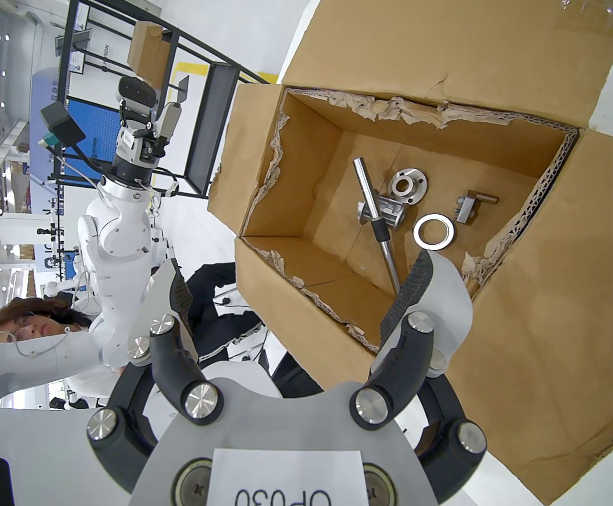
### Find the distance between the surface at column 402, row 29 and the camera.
7.7 inches

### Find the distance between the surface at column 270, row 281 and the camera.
13.6 inches

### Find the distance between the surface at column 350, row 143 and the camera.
15.9 inches

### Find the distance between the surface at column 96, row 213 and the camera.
15.8 inches

